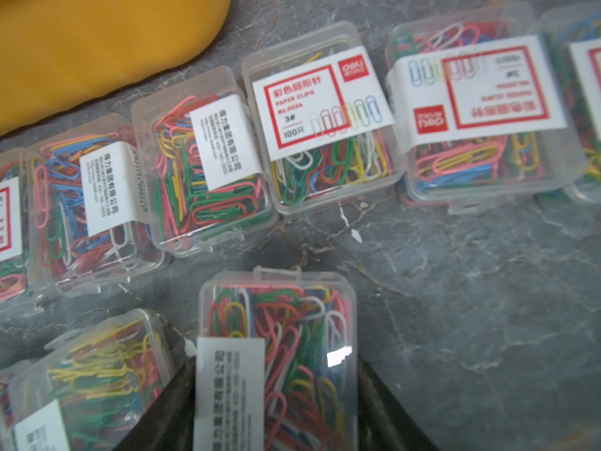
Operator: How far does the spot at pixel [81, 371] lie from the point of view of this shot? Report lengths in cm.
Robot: Estimated at 8.4 cm.
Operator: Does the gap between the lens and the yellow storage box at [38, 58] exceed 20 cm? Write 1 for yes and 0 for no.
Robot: 0
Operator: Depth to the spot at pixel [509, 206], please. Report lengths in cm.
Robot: 11.4 cm from the camera.
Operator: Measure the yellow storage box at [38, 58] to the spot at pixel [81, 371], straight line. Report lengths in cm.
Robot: About 12.3 cm.
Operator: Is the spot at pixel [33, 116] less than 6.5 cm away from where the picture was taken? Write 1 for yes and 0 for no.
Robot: 0
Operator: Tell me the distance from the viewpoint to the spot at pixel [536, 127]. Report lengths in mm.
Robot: Its depth is about 92 mm.
